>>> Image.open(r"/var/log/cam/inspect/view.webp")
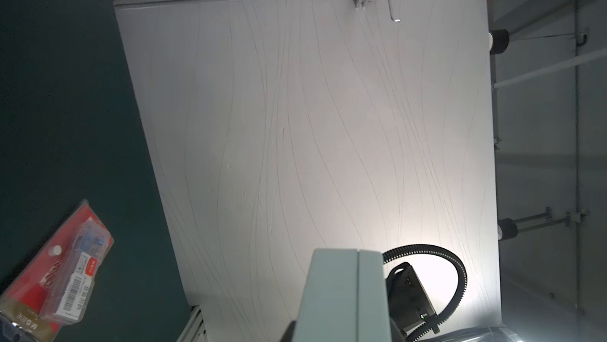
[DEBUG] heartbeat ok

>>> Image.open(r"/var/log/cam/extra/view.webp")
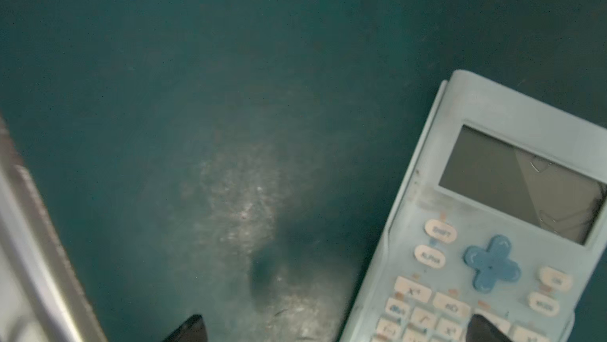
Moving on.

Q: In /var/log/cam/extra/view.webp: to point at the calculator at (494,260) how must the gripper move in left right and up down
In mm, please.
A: 62 mm to the right and 18 mm up
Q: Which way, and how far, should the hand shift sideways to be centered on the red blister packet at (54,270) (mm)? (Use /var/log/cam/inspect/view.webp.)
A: 356 mm to the left
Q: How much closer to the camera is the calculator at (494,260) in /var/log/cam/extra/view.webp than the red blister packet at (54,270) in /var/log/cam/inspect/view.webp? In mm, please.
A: 223 mm
